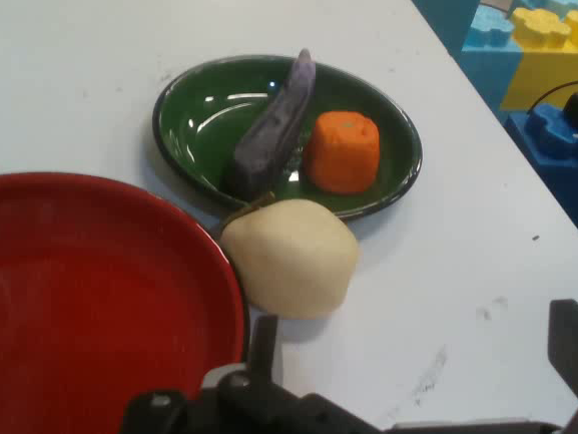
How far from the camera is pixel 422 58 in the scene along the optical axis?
696 millimetres

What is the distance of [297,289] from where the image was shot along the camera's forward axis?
14.63 inches

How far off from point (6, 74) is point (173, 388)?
1.159 feet

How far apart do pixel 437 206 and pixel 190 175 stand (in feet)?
0.690

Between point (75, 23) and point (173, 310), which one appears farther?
point (75, 23)

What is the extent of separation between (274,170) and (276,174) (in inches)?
0.51

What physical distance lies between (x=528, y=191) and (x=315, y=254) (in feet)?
0.889

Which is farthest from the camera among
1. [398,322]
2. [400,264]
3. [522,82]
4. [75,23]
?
[522,82]

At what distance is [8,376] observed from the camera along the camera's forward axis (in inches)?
13.48

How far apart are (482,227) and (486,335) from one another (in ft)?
0.371

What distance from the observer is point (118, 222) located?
0.417m

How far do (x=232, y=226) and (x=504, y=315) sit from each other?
20.6 cm

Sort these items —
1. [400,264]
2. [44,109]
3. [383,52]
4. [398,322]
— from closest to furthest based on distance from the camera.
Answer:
[398,322]
[400,264]
[44,109]
[383,52]

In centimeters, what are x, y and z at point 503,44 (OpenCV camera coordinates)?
(46.4, -37.4, 131.8)

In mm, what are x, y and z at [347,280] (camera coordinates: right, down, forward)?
(37, 40, 385)

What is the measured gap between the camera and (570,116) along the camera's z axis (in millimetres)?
1068

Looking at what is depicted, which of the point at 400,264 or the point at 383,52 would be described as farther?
the point at 383,52

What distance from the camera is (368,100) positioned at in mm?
570

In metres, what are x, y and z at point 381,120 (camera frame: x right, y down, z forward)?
(0.085, -0.089, 0.558)

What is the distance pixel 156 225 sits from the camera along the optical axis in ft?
1.346

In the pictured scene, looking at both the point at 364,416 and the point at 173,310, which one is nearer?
the point at 364,416

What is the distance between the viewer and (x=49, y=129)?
505 millimetres

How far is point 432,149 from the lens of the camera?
1.872 feet
